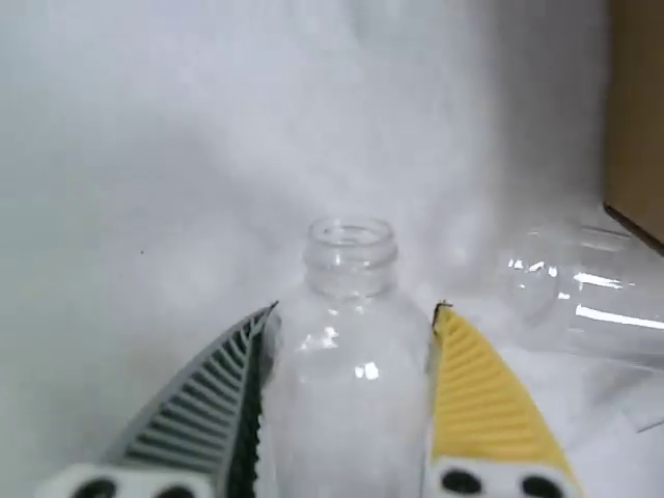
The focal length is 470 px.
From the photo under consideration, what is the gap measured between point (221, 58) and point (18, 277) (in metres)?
0.11

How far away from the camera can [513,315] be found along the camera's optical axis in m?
0.18

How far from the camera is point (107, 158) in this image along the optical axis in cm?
15.2

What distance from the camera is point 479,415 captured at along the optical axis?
0.09 meters

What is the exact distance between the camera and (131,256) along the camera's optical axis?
16.6 cm

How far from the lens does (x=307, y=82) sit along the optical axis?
0.14 metres

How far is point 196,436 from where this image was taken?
85mm

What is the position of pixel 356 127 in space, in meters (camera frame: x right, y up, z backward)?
(0.007, 0.040, -0.149)

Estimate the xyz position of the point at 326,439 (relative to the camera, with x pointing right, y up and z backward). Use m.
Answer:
(-0.001, -0.041, -0.104)

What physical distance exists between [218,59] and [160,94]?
2.1 cm

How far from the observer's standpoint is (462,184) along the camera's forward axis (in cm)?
15.7

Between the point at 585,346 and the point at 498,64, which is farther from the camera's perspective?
the point at 585,346

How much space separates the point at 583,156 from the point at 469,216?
40mm

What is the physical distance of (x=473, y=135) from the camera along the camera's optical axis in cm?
15.0

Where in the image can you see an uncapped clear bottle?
(352,354)

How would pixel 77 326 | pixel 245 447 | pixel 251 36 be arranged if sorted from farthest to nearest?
pixel 77 326
pixel 251 36
pixel 245 447

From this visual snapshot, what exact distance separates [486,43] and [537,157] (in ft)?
0.13

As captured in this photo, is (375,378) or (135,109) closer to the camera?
(375,378)
